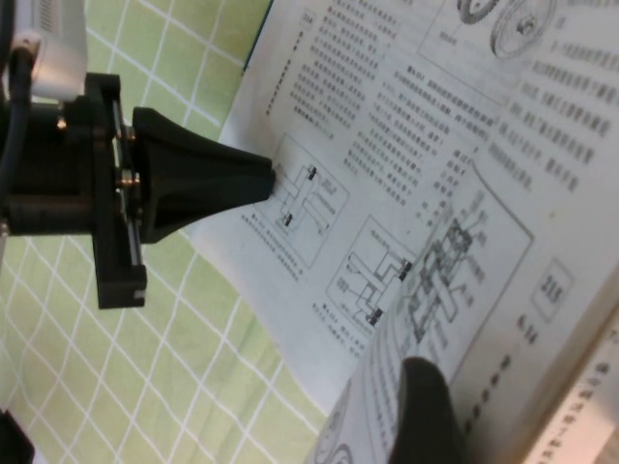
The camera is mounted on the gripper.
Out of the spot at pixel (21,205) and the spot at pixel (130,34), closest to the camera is the spot at pixel (21,205).
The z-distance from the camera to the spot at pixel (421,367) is 11 cm.
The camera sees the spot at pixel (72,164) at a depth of 25 cm.
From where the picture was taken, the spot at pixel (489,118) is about 23 cm away.
